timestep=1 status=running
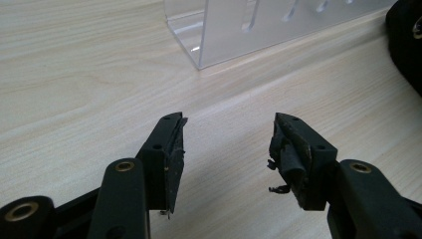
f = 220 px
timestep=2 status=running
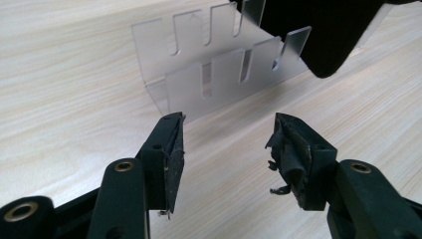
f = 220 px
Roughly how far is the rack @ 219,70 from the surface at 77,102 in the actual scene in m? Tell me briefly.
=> 0.145 meters
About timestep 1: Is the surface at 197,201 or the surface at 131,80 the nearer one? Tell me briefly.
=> Should be the surface at 197,201.
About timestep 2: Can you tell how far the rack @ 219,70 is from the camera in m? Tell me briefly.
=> Approximately 0.172 meters.
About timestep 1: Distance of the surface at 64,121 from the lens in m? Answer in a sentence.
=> The depth is 0.138 meters.
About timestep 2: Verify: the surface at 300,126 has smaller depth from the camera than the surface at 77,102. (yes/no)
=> yes
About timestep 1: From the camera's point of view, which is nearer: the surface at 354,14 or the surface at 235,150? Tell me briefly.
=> Looks like the surface at 235,150.
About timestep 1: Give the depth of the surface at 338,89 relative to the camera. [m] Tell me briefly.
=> 0.180 meters from the camera.
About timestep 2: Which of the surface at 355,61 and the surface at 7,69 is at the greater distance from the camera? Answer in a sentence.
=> The surface at 355,61 is further.
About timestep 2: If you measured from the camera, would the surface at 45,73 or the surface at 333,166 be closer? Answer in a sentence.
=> Pretty sure it's the surface at 333,166.
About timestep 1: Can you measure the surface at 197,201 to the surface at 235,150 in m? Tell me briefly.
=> Estimated: 0.040 meters.
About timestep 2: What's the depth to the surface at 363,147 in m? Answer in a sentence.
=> I'd say 0.205 meters.
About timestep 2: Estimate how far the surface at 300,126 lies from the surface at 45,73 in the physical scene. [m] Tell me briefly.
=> Straight line: 0.261 meters.
